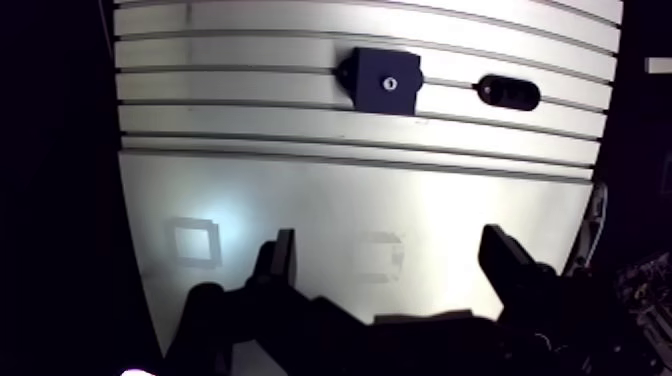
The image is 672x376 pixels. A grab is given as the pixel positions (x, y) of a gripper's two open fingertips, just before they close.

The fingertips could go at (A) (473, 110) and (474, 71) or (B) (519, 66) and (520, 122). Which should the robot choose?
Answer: B

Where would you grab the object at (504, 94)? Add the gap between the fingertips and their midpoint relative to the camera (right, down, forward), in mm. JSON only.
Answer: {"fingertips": [[504, 123], [517, 65]], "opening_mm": 89, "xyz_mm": [276, -141, 496]}

